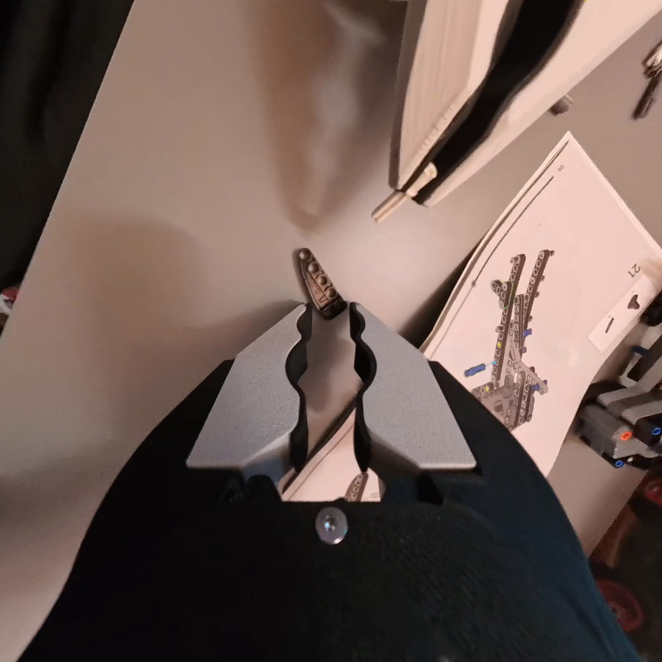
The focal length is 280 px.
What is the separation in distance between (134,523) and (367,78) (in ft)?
0.61

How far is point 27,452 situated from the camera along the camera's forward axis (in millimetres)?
153

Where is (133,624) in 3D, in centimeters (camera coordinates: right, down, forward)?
(-2.8, 4.1, 3.9)

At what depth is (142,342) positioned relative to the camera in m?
0.15

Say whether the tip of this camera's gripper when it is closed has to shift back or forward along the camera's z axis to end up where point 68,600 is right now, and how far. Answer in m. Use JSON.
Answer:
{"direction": "back", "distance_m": 0.109}

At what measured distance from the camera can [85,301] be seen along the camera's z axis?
140mm

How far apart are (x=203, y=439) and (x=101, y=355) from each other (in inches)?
4.74

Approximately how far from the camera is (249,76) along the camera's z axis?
0.13 m

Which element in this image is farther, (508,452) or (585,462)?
(585,462)

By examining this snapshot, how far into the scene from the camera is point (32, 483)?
15.7 cm

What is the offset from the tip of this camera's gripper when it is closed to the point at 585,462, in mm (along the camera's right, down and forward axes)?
(194, 115, 59)

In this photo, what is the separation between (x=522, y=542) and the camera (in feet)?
0.17

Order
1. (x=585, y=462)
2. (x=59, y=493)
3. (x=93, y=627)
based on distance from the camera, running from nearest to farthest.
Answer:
(x=93, y=627) < (x=59, y=493) < (x=585, y=462)

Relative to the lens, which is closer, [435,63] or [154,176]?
[435,63]

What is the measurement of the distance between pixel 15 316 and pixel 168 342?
7.0cm

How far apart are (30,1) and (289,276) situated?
15.7cm

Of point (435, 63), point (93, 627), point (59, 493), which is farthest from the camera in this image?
point (59, 493)

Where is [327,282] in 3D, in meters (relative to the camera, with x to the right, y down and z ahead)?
(-0.002, -0.027, 0.151)

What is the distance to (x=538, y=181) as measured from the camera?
15.7 centimetres

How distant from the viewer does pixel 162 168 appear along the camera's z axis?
0.13 meters

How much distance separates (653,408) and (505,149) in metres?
0.18

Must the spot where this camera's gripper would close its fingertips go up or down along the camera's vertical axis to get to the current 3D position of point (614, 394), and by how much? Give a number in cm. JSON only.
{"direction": "down", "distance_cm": 5.6}

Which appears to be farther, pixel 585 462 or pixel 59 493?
pixel 585 462

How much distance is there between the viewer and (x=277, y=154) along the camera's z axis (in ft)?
0.45

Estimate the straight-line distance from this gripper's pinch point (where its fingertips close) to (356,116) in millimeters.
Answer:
95

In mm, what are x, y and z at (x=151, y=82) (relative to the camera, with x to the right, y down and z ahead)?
(-80, -111, 124)

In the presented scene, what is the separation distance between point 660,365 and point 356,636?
0.819ft
